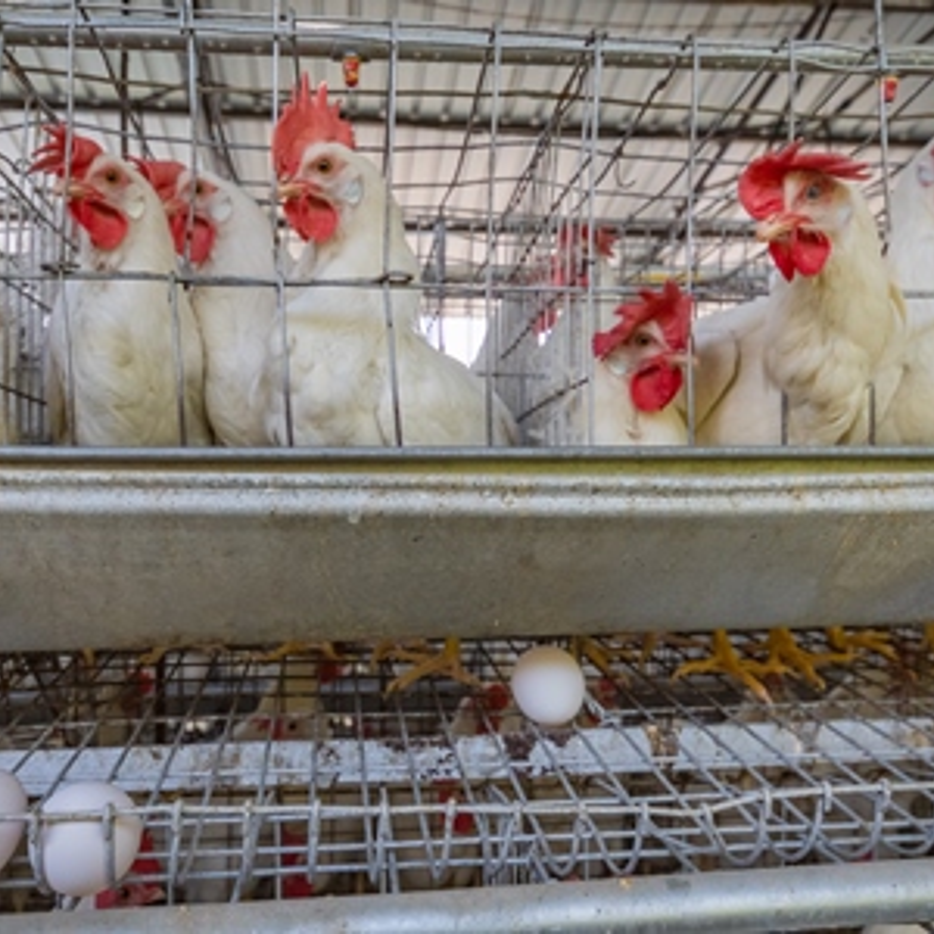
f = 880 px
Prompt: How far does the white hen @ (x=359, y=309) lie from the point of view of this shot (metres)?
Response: 0.505 metres.

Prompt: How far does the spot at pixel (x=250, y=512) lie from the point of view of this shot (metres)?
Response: 0.357 metres.

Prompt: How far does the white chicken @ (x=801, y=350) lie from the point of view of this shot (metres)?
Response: 0.502 metres.

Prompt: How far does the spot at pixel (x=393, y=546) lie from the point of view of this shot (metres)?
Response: 0.380 metres.

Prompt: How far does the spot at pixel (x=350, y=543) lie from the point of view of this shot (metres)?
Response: 0.376 metres.

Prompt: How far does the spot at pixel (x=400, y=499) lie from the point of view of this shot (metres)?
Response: 0.363 metres.

